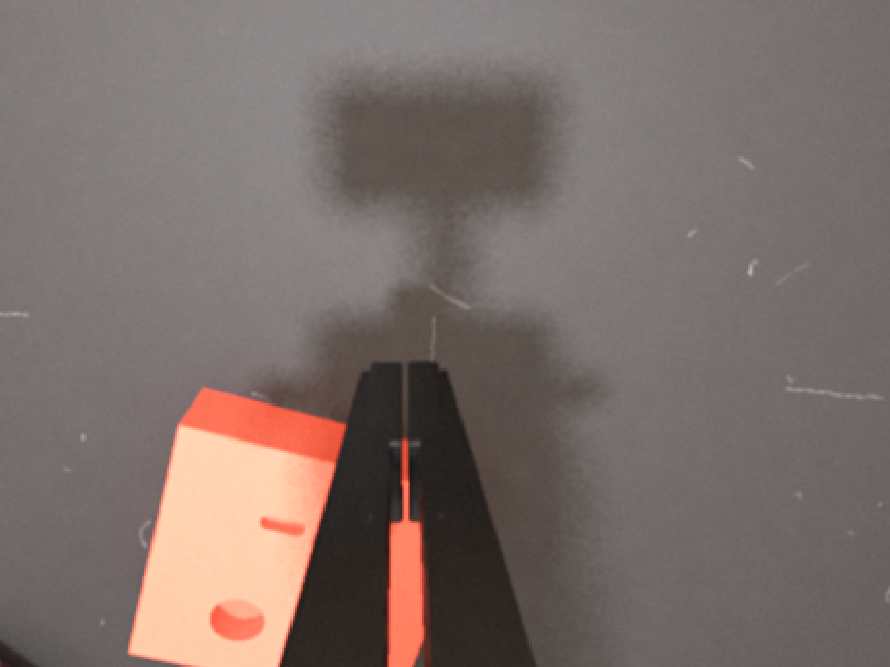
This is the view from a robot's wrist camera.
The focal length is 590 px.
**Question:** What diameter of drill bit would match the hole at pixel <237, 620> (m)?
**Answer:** 0.020

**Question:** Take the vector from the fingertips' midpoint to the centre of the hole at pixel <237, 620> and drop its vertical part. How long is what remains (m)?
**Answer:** 0.144

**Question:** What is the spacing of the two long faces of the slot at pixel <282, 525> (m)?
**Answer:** 0.006

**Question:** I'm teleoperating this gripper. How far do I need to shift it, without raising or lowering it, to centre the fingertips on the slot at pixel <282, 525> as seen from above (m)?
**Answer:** 0.097

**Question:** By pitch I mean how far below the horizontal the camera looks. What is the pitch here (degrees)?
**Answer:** 66

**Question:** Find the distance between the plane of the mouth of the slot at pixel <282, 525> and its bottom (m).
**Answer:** 0.005

